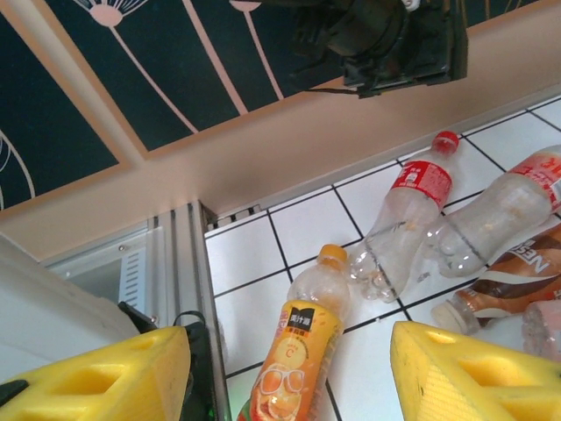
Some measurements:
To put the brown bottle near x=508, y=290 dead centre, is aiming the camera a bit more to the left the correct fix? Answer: no
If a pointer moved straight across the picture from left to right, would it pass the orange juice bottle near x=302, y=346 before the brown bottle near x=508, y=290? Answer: yes
